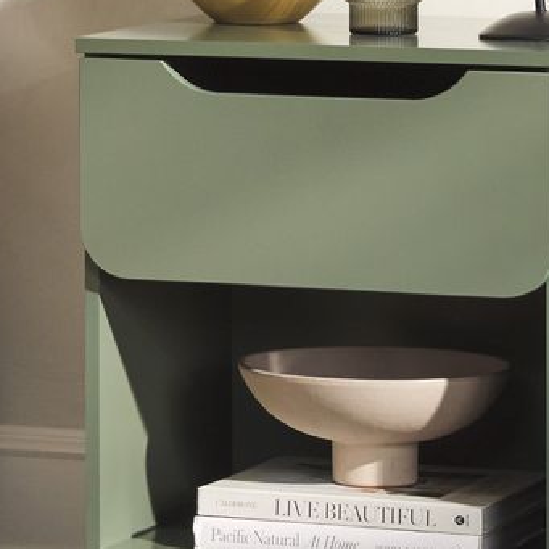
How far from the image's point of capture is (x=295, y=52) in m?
3.92

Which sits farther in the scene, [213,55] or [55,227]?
[55,227]

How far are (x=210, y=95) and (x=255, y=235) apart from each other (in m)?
0.15

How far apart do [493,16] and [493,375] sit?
0.57m

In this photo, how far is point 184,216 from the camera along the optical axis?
13.1ft

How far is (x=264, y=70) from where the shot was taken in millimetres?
4431

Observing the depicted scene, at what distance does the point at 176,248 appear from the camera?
402 centimetres

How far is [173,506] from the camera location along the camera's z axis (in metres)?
4.49

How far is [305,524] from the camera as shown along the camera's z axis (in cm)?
415

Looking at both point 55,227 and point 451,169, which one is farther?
point 55,227

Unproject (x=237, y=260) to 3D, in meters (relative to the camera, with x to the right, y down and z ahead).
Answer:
(-0.04, -0.02, 3.98)

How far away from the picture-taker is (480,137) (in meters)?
3.80

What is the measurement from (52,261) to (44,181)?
4.1 inches

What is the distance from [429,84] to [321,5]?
1.09ft

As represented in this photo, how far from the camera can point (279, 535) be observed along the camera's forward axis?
4.15 metres

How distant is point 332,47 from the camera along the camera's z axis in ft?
12.8

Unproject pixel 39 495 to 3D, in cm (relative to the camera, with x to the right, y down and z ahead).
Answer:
(-31, 29, 500)

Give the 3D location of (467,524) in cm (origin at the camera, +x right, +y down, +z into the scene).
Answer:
(20, 26, 402)

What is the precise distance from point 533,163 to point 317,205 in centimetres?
26

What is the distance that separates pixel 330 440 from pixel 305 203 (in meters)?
0.59

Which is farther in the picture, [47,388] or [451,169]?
[47,388]
